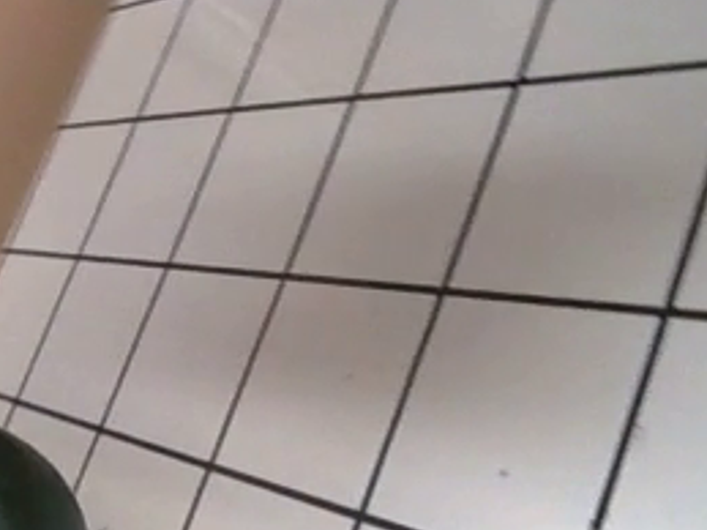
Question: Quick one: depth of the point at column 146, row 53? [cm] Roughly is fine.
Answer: 73

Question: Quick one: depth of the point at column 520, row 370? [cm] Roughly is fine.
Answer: 42

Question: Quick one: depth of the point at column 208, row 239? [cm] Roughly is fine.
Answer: 59

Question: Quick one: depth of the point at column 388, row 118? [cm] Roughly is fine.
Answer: 54

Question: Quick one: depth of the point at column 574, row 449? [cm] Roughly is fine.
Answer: 39

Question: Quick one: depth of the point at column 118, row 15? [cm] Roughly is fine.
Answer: 79

